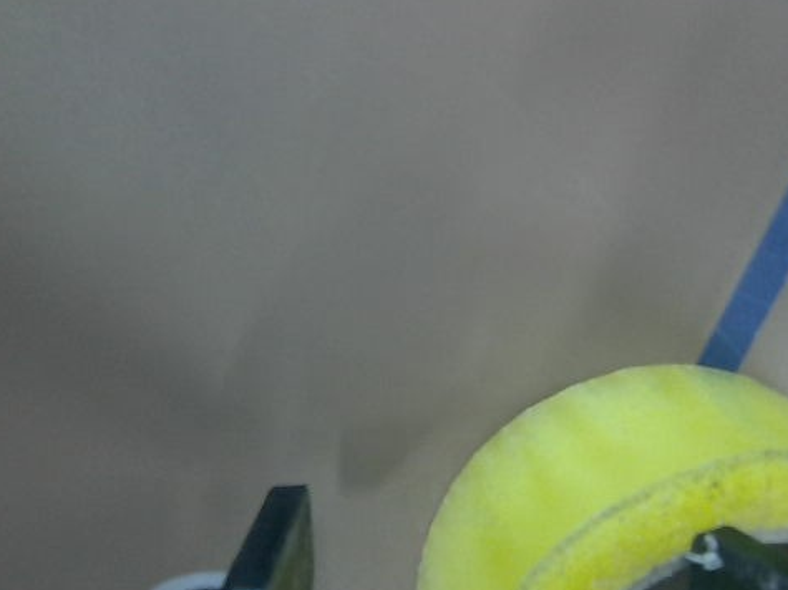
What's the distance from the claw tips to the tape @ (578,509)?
3.1 cm.
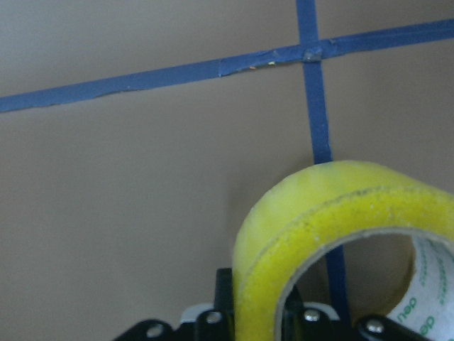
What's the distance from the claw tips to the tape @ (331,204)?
6.6 cm.
